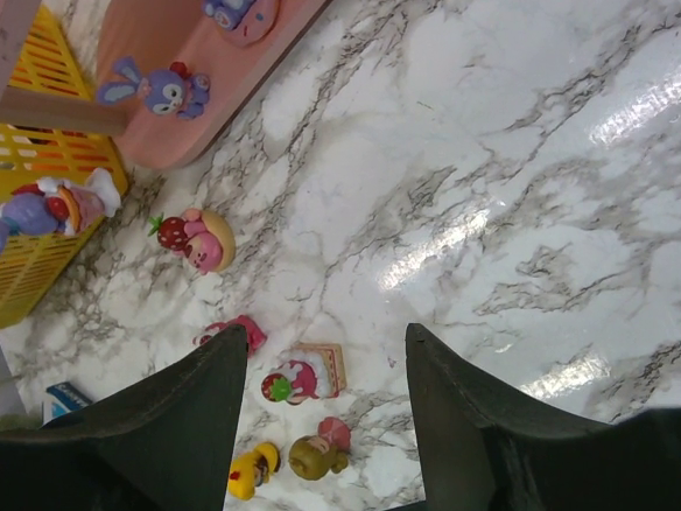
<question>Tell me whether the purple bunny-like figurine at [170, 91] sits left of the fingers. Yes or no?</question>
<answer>Yes</answer>
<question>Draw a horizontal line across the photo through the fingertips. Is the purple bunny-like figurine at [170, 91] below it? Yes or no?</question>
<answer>No</answer>
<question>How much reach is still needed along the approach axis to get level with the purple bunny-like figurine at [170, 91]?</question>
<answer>257 millimetres</answer>
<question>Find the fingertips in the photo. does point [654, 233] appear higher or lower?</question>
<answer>Higher</answer>
